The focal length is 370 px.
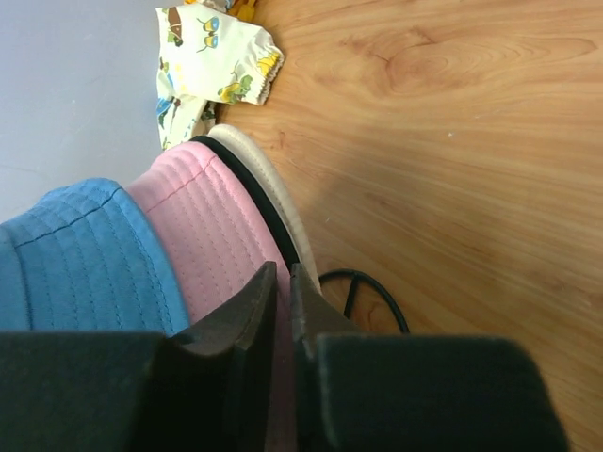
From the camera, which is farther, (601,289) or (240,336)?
(601,289)

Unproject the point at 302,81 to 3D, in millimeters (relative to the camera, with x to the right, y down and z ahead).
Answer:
(5, -162, 415)

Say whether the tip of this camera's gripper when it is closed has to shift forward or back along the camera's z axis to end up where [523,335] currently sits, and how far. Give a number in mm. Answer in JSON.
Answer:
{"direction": "forward", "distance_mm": 29}

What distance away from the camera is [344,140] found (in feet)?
1.081

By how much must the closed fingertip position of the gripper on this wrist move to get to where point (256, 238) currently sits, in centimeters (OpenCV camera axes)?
(-1.1, -1.3, 0.3)

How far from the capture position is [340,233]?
0.306 meters

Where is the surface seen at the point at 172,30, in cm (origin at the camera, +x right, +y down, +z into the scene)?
(-19.5, -29.8, 56.1)

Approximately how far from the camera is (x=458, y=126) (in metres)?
0.234

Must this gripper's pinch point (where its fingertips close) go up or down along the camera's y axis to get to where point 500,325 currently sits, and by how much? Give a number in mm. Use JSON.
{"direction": "down", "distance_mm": 33}

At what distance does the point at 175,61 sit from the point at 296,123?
29.6 centimetres

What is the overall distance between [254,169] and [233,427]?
11.8cm

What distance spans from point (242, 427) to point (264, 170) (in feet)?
0.379

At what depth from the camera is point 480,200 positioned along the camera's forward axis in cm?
21.1

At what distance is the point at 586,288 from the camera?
16.2cm

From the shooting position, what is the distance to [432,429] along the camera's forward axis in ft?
0.093

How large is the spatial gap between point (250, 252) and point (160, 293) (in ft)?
0.125

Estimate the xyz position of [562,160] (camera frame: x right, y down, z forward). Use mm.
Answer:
(131, -31, 180)

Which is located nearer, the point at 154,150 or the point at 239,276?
the point at 239,276

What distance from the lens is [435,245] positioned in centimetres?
22.9

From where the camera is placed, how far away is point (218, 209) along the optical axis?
157 millimetres

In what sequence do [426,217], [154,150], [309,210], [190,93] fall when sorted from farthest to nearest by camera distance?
[154,150]
[190,93]
[309,210]
[426,217]

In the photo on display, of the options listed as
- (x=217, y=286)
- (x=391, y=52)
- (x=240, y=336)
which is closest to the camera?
(x=240, y=336)

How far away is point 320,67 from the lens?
389 mm

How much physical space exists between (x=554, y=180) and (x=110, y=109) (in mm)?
664

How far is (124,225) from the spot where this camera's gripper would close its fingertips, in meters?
0.069

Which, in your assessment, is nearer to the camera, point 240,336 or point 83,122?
point 240,336

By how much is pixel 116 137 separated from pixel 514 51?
0.632m
